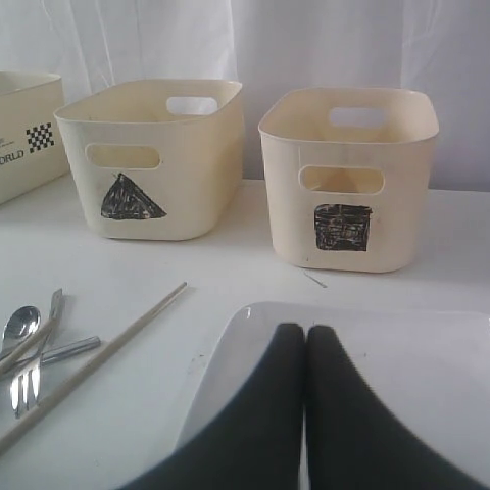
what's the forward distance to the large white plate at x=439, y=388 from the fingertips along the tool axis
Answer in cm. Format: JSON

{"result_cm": 21}

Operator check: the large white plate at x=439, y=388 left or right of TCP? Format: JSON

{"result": "right"}

